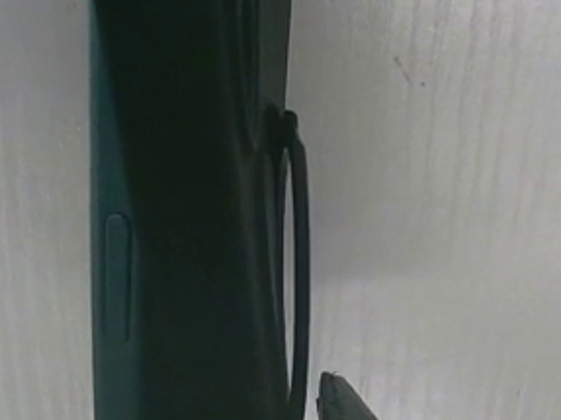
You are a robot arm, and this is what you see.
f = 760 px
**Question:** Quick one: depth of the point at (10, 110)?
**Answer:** Around 15.0 centimetres

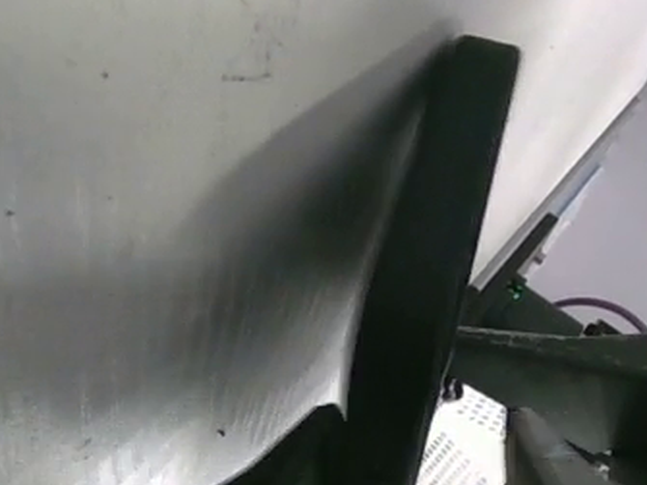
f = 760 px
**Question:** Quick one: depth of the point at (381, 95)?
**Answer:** Around 12.3 centimetres

